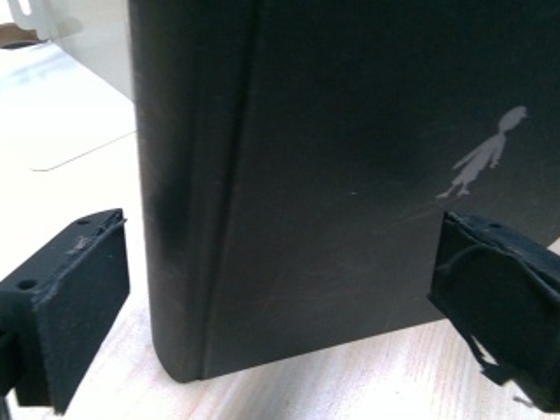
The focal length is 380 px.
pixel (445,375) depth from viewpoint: 0.173 m.
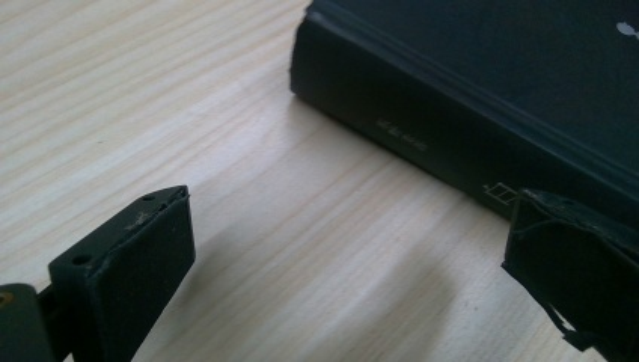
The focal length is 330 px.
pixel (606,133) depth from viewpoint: 0.087 m.
